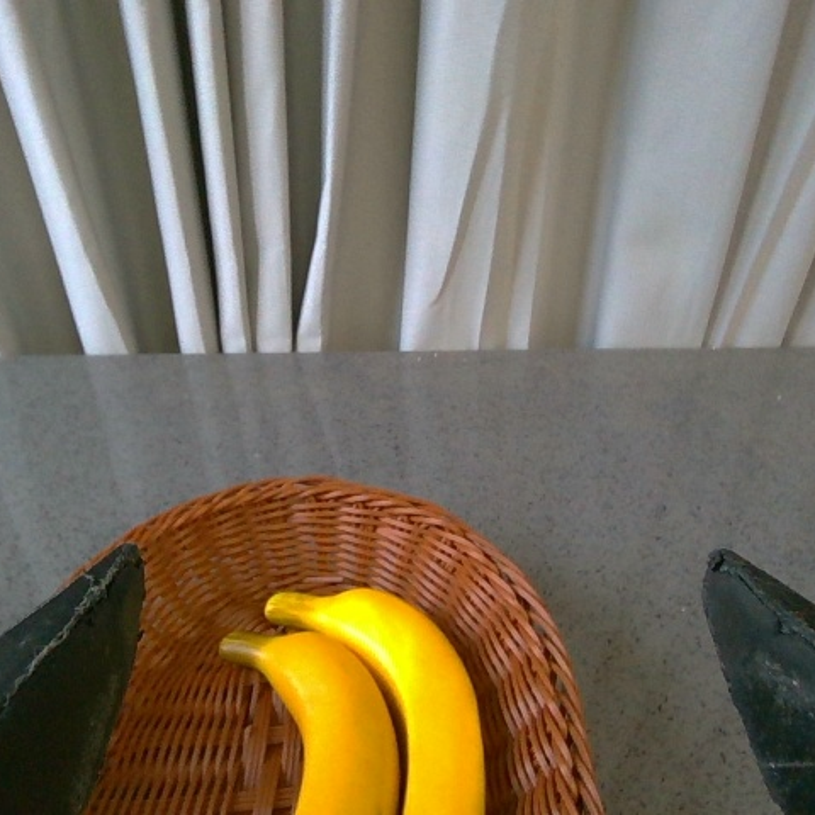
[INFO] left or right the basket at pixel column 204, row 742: Left
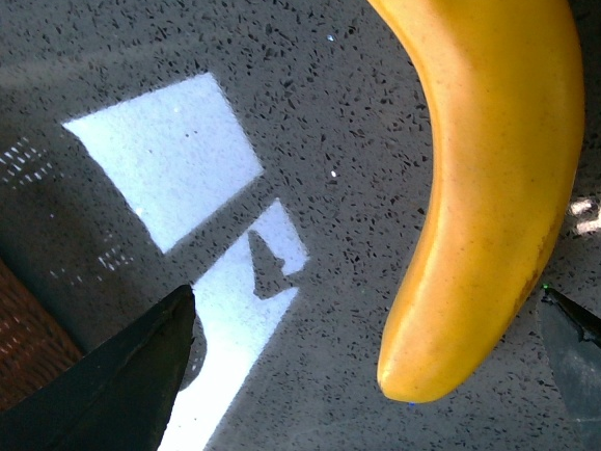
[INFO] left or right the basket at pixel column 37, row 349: Left
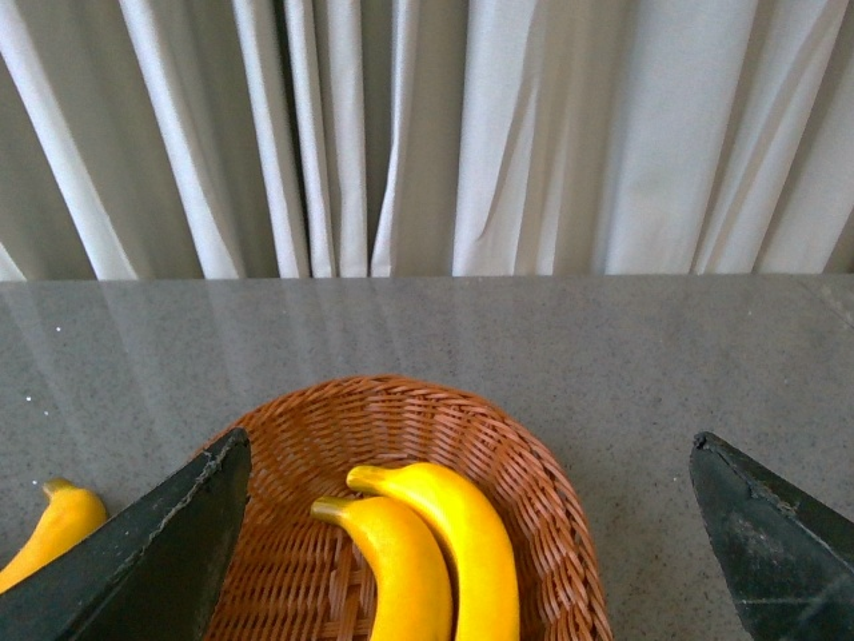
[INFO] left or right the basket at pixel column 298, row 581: Left
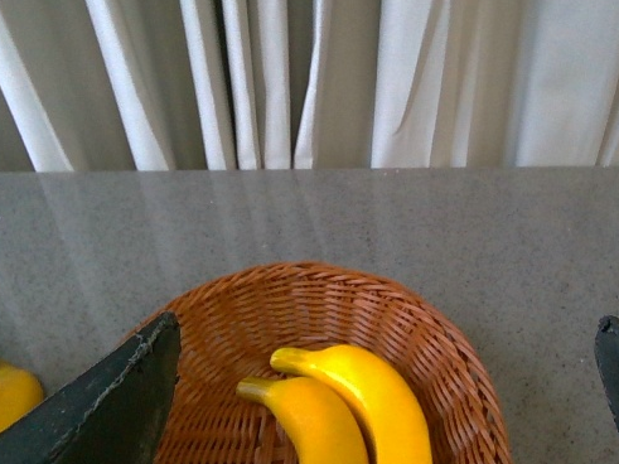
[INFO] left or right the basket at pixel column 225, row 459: Left
